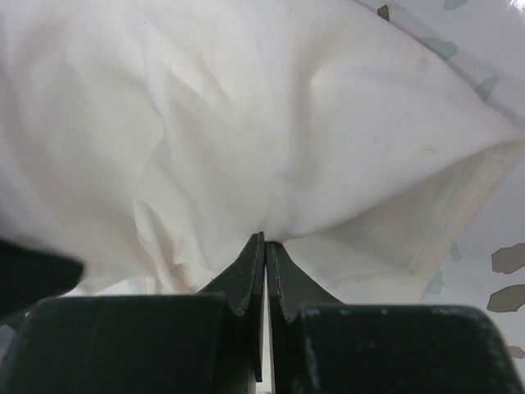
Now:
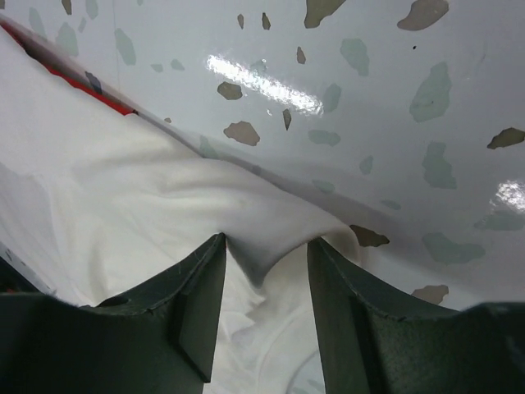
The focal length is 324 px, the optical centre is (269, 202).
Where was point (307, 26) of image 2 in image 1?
out of view
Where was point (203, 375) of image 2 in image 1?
on the gripper
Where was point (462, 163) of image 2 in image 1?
out of view
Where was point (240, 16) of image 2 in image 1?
out of view
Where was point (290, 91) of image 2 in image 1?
out of view
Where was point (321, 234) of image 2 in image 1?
moved
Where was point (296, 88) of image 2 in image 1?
out of view
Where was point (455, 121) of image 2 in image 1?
out of view
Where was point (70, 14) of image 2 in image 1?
out of view
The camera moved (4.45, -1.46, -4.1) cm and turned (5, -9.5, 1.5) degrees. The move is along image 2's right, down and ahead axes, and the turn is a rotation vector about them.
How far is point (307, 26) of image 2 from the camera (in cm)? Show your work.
Match in image 1: out of view, so can't triangulate
Depth by eye ≈ 12.0 cm
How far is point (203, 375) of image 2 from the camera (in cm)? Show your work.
Match in image 1: it moves with the camera, so can't triangulate
Depth by eye ≈ 10.5 cm
